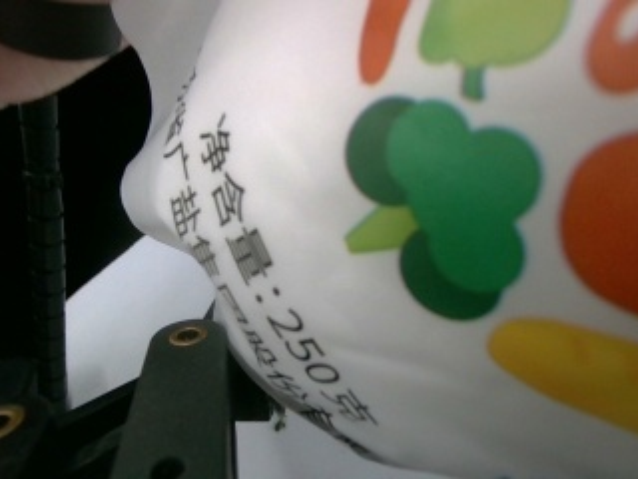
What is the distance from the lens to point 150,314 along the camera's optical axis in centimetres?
26.3

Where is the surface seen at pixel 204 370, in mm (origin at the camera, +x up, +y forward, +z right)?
(-23, 78, -20)

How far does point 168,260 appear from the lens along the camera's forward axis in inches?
11.73

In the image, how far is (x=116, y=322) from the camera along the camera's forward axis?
0.909ft

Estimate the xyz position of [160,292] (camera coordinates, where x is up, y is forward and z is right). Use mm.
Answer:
(-33, 274, -98)

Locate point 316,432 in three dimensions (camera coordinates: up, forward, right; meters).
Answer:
(-0.067, 0.150, -0.001)

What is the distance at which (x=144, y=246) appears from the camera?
1.102 ft

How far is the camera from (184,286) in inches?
10.42

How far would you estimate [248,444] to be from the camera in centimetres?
16.2

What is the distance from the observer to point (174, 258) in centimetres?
29.7

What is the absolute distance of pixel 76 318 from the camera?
12.20 inches

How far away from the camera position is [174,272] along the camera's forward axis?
28.2cm
